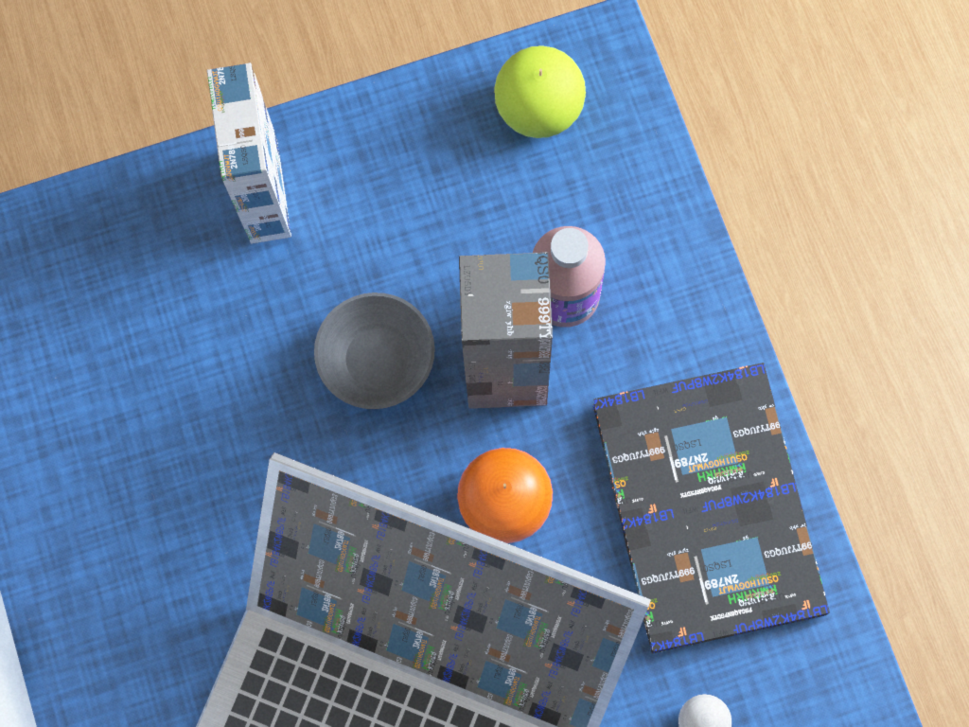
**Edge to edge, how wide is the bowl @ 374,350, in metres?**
0.10

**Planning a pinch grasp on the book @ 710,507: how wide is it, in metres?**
0.15

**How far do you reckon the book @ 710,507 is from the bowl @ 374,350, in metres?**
0.32

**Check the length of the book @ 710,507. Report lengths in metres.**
0.22

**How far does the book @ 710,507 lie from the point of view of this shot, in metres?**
1.49

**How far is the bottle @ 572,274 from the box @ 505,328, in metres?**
0.14

